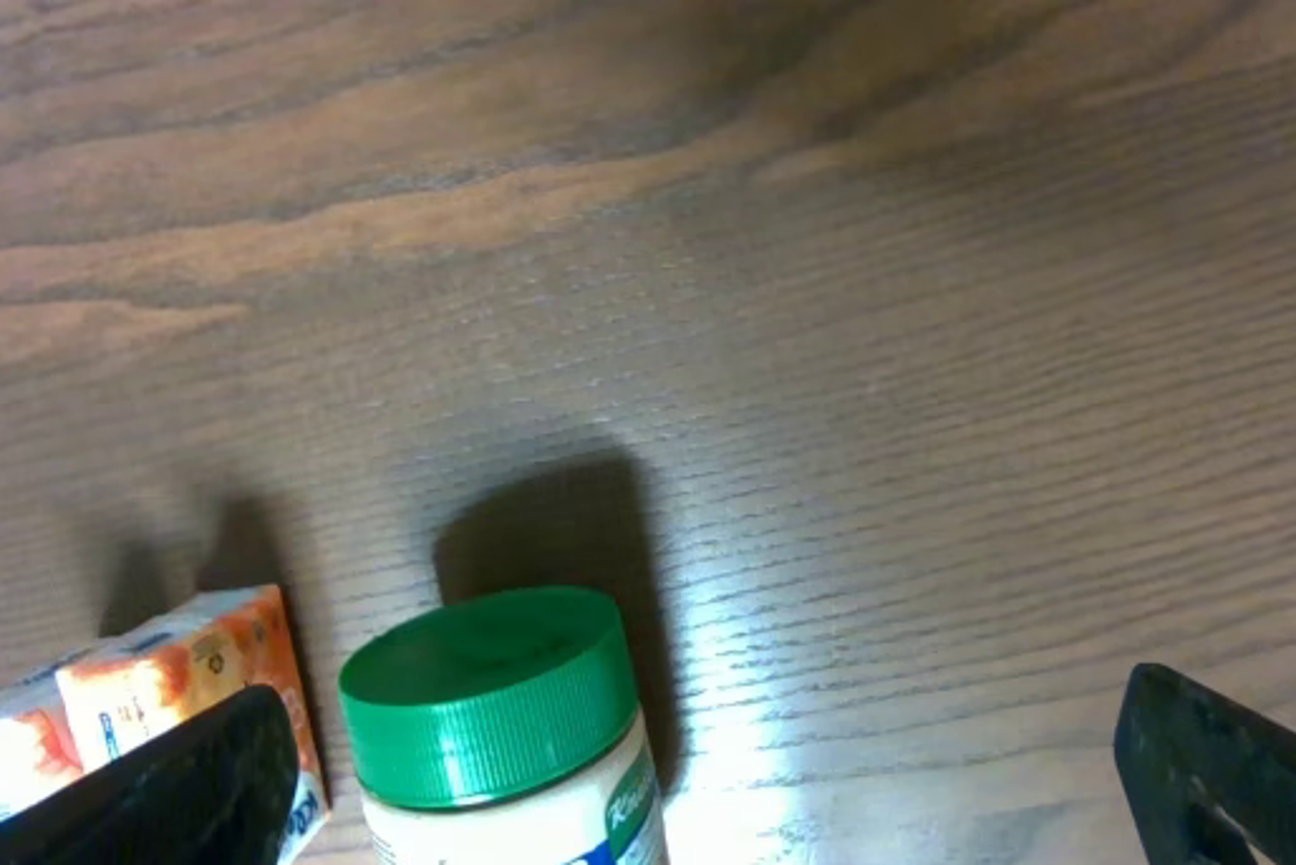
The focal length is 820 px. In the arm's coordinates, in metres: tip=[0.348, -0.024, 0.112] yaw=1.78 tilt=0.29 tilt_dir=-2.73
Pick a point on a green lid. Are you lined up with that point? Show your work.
Green lid: at (490, 702)
Spot straight below the gripper: (719, 517)
Offset right in the picture: about -0.043 m
Offset up in the picture: about -0.024 m
Picture right, in the arm's axes = (cos(yaw), sin(yaw)) = (cos(1.78), sin(1.78)) = (-0.208, 0.978)
Picture up, in the arm's axes = (-sin(yaw), cos(yaw)) = (-0.978, -0.208)
Move = offset right * picture right + offset up * picture up = -0.043 * (-0.208, 0.978) + (-0.024) * (-0.978, -0.208) = (0.032, -0.037) m
New position = tip + move = (0.348, -0.024) + (0.032, -0.037) = (0.380, -0.061) m
Length of the move = sqrt(0.032^2 + (-0.037)^2) = 0.049 m
Lined up (within 0.02 m)? 0.049 >= 0.02, so no
